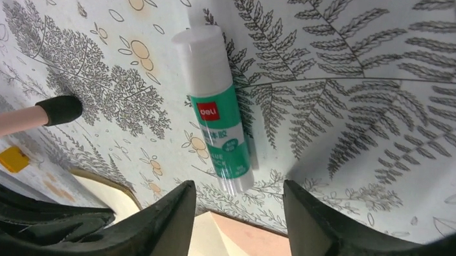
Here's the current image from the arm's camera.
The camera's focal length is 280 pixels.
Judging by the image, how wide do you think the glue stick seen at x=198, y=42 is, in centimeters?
1.9 centimetres or so.
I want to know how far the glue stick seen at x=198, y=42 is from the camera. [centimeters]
About 10.4 centimetres from the camera.
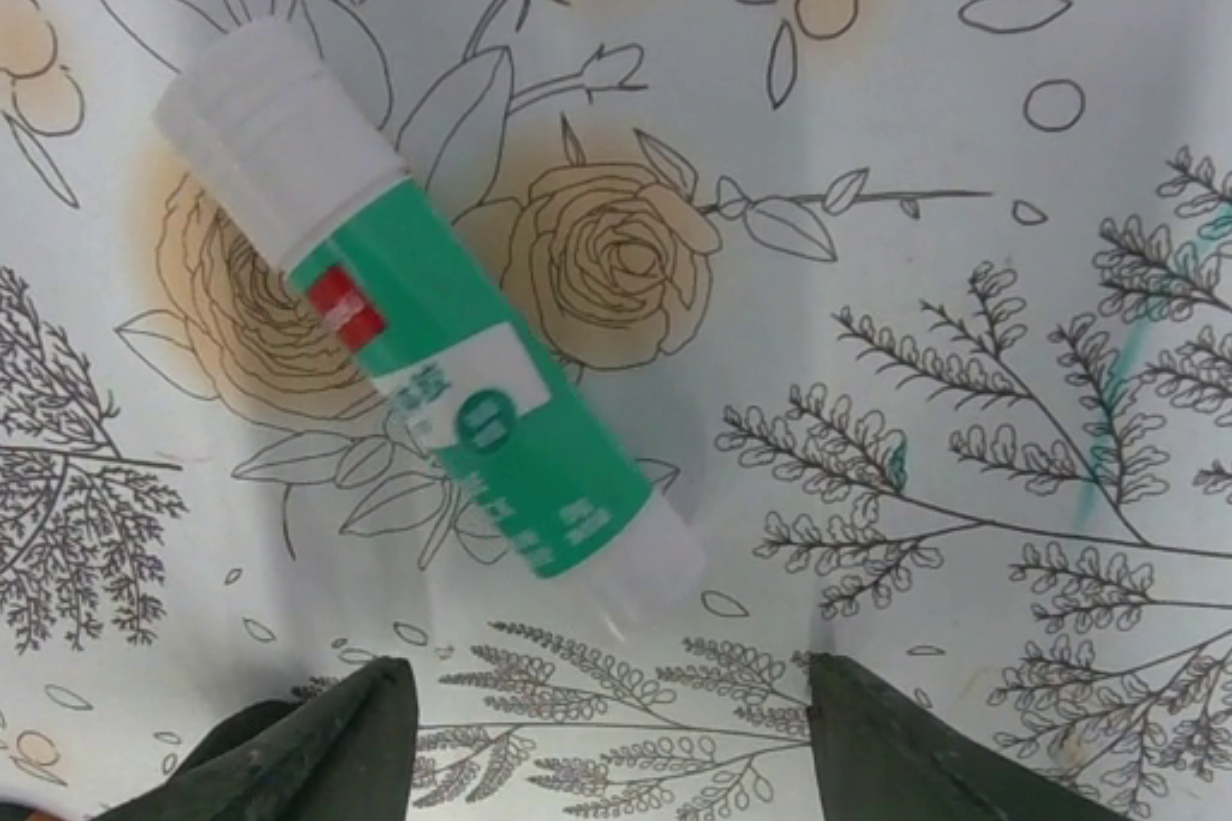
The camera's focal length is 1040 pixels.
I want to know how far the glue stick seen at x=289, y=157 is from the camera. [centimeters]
About 11.5 centimetres from the camera.
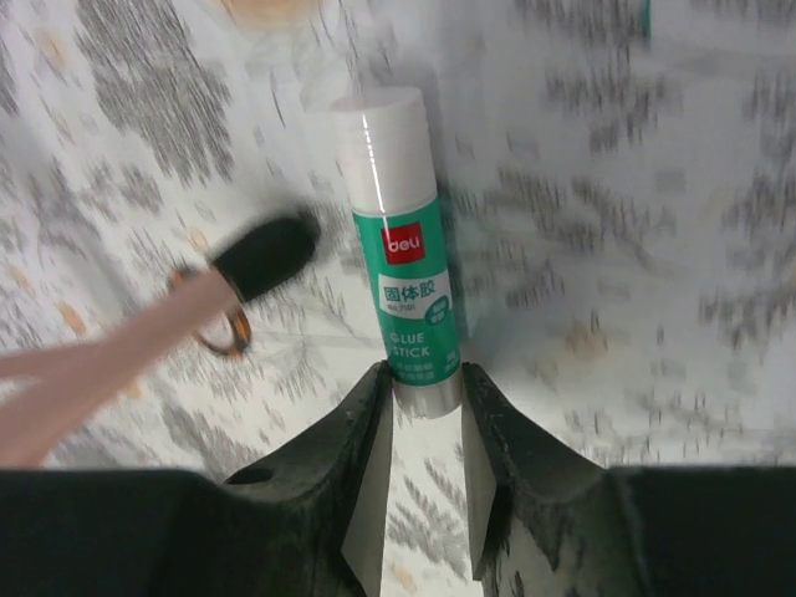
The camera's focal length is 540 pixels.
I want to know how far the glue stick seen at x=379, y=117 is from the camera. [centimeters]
About 10.8 centimetres from the camera.
